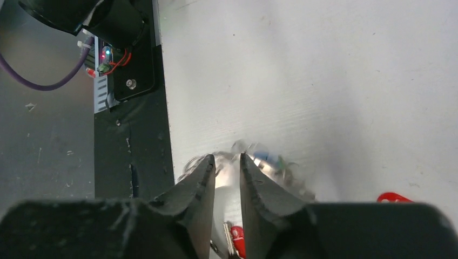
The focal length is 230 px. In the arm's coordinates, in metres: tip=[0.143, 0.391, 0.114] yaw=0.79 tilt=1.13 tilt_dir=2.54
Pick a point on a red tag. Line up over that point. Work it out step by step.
Red tag: pixel (236, 229)
Going straight down, the gripper lands at: (263, 168)
Gap right in the picture ≈ -0.030 m
Gap up in the picture ≈ -0.061 m
Picture right, in the arm's axes = (cos(yaw), sin(yaw)) = (cos(0.79), sin(0.79)) = (0.704, 0.710)
Picture up, in the arm's axes = (-sin(yaw), cos(yaw)) = (-0.710, 0.704)
Move = gap right × picture right + gap up × picture up = -0.030 × (0.704, 0.710) + (-0.061) × (-0.710, 0.704) = (0.022, -0.064) m
Target = tip + move = (0.143, 0.391) + (0.022, -0.064) = (0.165, 0.327) m
Length of the move = √(0.022² + (-0.064)²) = 0.068 m
Already lined up (within 0.02 m)? 0.068 ≥ 0.02, so no
